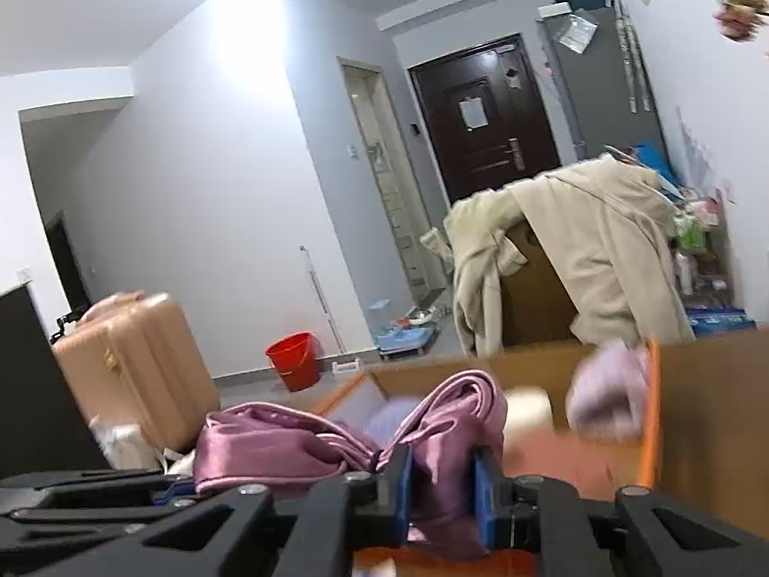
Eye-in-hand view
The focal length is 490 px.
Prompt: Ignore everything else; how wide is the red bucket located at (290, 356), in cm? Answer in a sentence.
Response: The width across the red bucket located at (290, 356) works out to 26.7 cm.

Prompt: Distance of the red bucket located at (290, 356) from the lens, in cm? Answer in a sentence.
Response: From the lens, the red bucket located at (290, 356) is about 300.1 cm away.

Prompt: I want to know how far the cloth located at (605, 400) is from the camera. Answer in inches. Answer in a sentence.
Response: In this image, the depth of the cloth located at (605, 400) is roughly 15.2 in.

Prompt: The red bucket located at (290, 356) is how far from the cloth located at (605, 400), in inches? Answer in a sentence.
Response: The direct distance between the cloth located at (605, 400) and the red bucket located at (290, 356) works out to 111.9 in.

